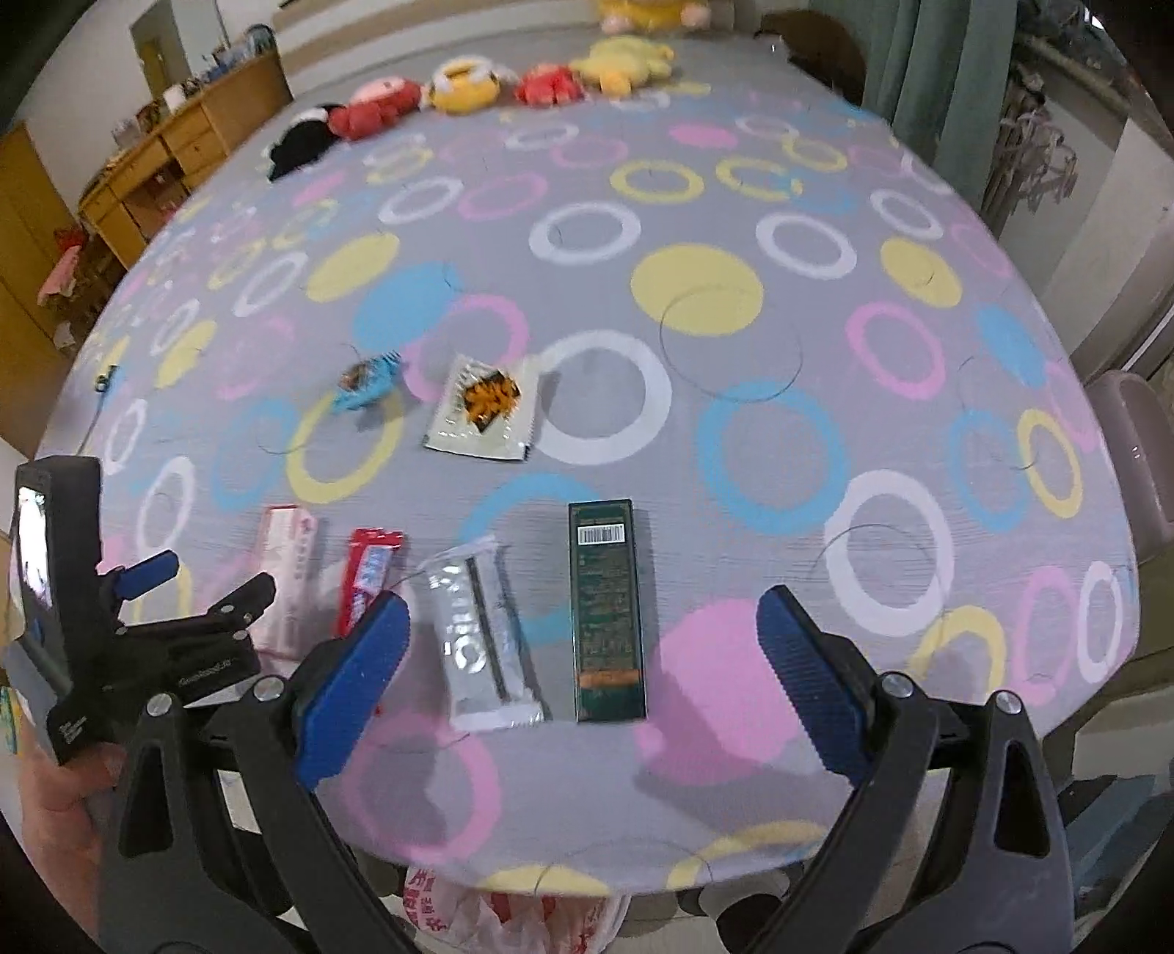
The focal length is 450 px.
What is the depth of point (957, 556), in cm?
22.5
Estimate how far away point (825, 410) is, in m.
0.282
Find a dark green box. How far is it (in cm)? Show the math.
Location: (605, 597)
Endpoints: (572, 612), (639, 609)
Apparent size = sqrt((639 - 572)**2 + (612 - 609)**2) = 67 px
Actual size ~ 3.4 cm
Depth = focal length * actual size / apparent size = 450 * 3.4 / 67 = 22.8 cm
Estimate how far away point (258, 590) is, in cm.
18.3
